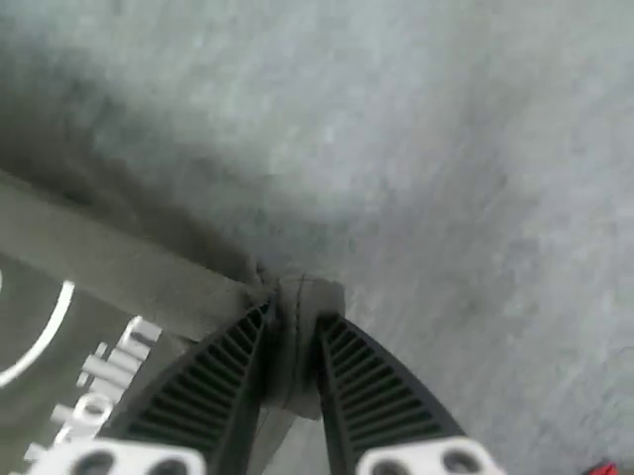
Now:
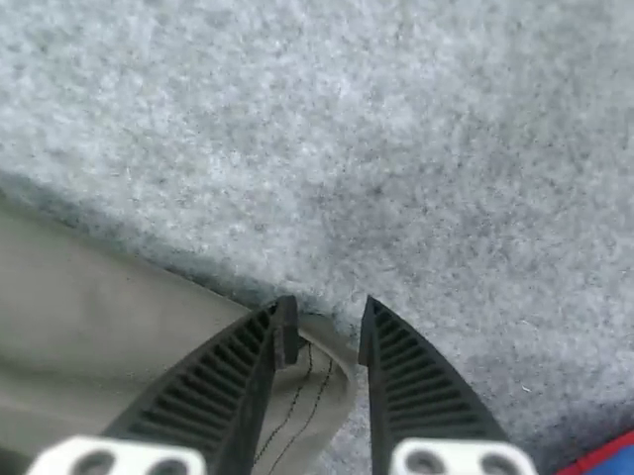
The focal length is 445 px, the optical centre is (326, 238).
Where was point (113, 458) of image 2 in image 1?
on the gripper
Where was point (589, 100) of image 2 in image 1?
[431, 304]
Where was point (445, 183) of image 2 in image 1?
hidden
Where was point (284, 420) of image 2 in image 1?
out of view
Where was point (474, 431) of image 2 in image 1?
on the gripper
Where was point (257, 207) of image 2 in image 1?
hidden
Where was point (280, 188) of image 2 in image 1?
hidden
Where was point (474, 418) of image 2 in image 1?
on the gripper
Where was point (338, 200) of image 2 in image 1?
hidden
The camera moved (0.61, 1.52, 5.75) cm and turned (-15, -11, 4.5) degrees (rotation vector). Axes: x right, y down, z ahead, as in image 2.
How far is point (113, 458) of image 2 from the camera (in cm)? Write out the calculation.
Match in image 1: it moves with the camera, so can't triangulate
Depth ~ 7.1 cm
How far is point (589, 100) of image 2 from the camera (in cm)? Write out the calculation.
Match in image 1: (431, 304)
Lens distortion: small
With the camera's turn undone = (431, 304) rotated by (15, 11, -4.5) degrees = (527, 174)
Parallax in y = 174 - 100 = 74 px
Pixels from centre = 174 - 238 = -64 px
Depth = (focal length * move down - pixels from centre * move ahead) / parallax = (445 * 1.52 - (-64) * 5.75) / 74 = (676.4 - (-368)) / 74 = 1044.4 / 74 = 14.1 cm
